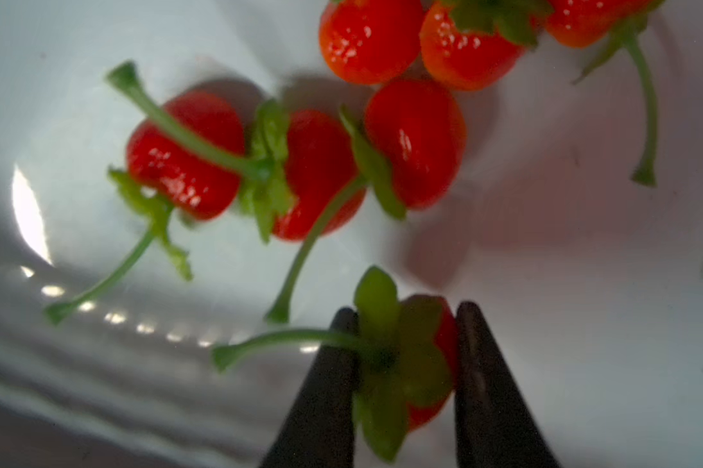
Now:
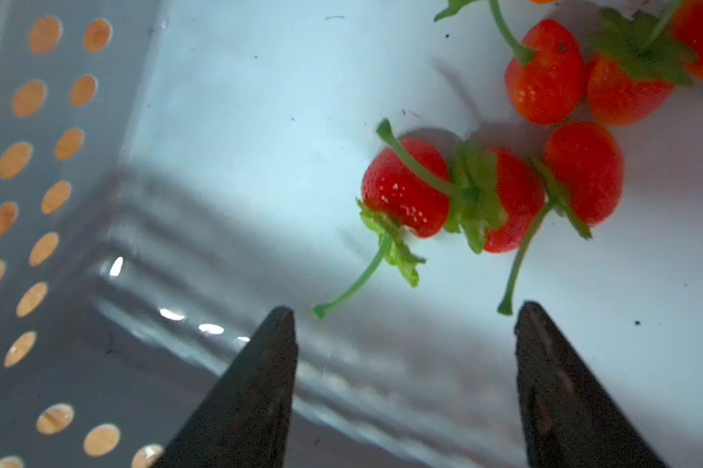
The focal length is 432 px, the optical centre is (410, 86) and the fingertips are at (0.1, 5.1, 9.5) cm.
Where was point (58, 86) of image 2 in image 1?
out of view
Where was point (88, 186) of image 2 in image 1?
out of view
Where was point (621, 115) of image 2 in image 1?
[461, 78]
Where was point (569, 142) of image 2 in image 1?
[388, 108]
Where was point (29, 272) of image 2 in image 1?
out of view
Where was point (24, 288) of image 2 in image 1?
out of view
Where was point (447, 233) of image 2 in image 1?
[233, 215]
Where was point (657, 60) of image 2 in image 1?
[502, 11]
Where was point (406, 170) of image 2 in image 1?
[169, 138]
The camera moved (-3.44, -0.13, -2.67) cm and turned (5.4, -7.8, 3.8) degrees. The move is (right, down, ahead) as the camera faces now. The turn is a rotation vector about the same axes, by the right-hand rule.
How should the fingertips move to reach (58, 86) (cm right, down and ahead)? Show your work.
In image 1: out of view, so can't triangulate
Depth by eye ≈ 10.9 cm
Right of the camera = (x − centre x) × depth ÷ focal length = (58 − 410) × 10.9 ÷ 432 = -8.9 cm
Down from the camera = (y − centre y) × depth ÷ focal length = (86 − 86) × 10.9 ÷ 432 = 0.0 cm
Offset = (right, down, depth) − fingertips = (-8.9, 0.0, 10.9) − (0.1, 5.1, 9.5) = (-9.0, -5.1, 1.4) cm
Between the fingers? no
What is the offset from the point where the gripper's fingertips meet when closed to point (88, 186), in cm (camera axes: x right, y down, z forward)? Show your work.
In image 1: out of view, so can't triangulate
Depth by eye ≈ 13.0 cm
Right of the camera ≈ -9.7 cm
Down from the camera ≈ 2.8 cm
Offset = (right, down, depth) − fingertips = (-9.7, 2.8, 13.0) − (0.1, 5.1, 9.5) = (-9.8, -2.3, 3.5) cm
Between the fingers? no
